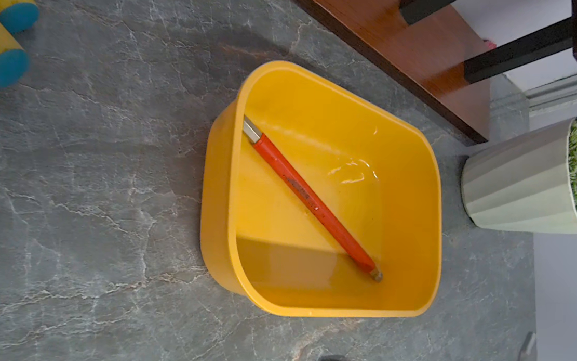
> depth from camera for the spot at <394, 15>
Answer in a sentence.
The distance from the camera to the spot at <394, 15> is 0.459 metres.
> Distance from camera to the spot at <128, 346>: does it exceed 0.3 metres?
no
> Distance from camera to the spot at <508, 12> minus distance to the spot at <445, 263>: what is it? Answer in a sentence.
Relative to the camera, the spot at <508, 12> is deeper than the spot at <445, 263> by 0.092 metres.
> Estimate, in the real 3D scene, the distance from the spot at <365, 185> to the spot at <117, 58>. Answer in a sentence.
The distance from the spot at <365, 185> to the spot at <117, 58> is 0.268 metres.
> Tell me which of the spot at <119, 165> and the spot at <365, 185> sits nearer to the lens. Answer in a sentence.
Between the spot at <119, 165> and the spot at <365, 185>, the one more in the foreground is the spot at <119, 165>.
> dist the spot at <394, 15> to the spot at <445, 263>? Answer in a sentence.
Going straight from the spot at <394, 15> to the spot at <445, 263> covers 0.297 metres.
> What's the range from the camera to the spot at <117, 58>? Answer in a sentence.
By my estimate, the spot at <117, 58> is 0.238 metres from the camera.
